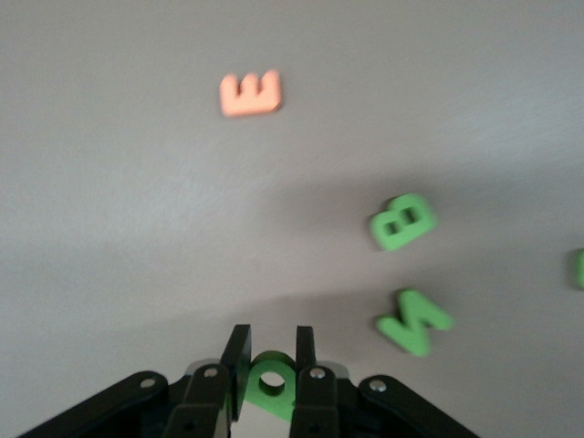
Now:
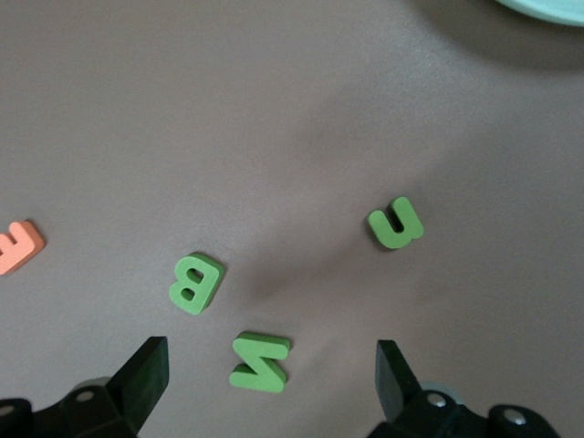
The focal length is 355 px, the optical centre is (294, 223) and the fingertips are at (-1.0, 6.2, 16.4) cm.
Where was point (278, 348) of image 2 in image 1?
[437, 318]
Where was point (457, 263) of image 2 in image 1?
out of view
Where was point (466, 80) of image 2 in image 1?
out of view
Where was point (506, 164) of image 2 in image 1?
out of view
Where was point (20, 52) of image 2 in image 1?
out of view
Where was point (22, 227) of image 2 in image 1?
[274, 80]
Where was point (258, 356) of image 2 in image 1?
[418, 317]
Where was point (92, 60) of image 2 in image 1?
out of view
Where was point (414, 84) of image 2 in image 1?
out of view
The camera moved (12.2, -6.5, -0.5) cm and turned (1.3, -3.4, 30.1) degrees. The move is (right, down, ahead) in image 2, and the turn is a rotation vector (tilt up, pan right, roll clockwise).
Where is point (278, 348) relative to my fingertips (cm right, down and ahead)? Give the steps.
Same point in image 1: (437, 318)
Lens distortion: small
Without the rotation = (437, 318) rotated by (-1.3, 3.4, -30.1) degrees = (494, 236)
Disparity in x = 494 - 278 = 216 px
Pixels from centre = 494 - 294 = 200 px
Depth = (focal length × move right - pixels from centre × move ahead) / disparity = (355 × 12.2 - 200 × (-0.5)) / 216 = (4331 - (-100)) / 216 = 4431 / 216 = 20.5 cm
Right of the camera = (x - centre x) × depth / focal length = (278 - 294) × 20.5 / 355 = -0.9 cm
Down from the camera = (y - centre y) × depth / focal length = (348 - 223) × 20.5 / 355 = 7.2 cm
Offset = (right, down, depth) - fingertips = (-0.9, 7.2, 20.5) - (-1.0, 6.2, 16.4) = (0.1, 1.0, 4.1) cm
If I closed now, would that point be between the fingertips? no
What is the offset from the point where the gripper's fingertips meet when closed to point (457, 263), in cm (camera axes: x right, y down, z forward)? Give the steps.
Same point in image 1: out of view, so can't triangulate
Depth by eye ≈ 19.7 cm
Right of the camera = (x - centre x) × depth / focal length = (457 - 294) × 19.7 / 355 = 9.0 cm
Down from the camera = (y - centre y) × depth / focal length = (263 - 223) × 19.7 / 355 = 2.2 cm
Offset = (right, down, depth) - fingertips = (9.0, 2.2, 19.7) - (-1.0, 6.2, 16.4) = (10.0, -4.0, 3.3) cm
If I closed now, would that point be between the fingertips? no
